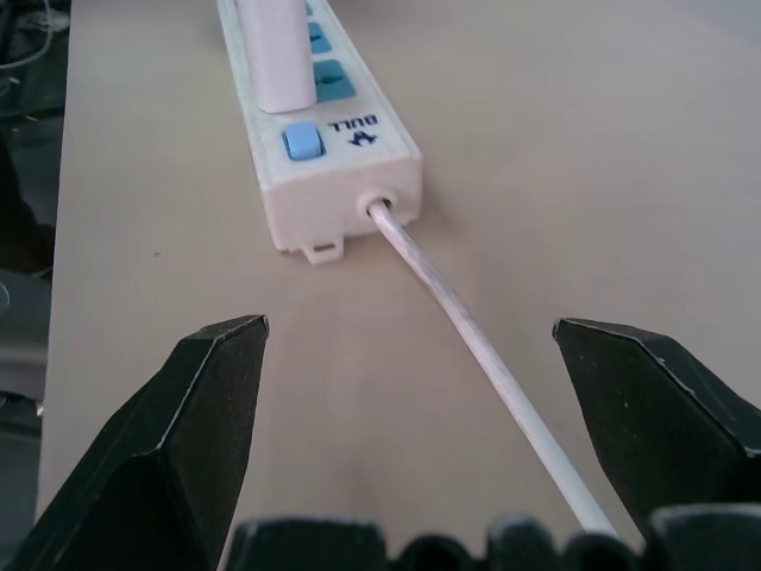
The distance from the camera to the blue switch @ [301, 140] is 16.8 centimeters.
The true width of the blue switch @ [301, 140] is 1.3 centimeters.
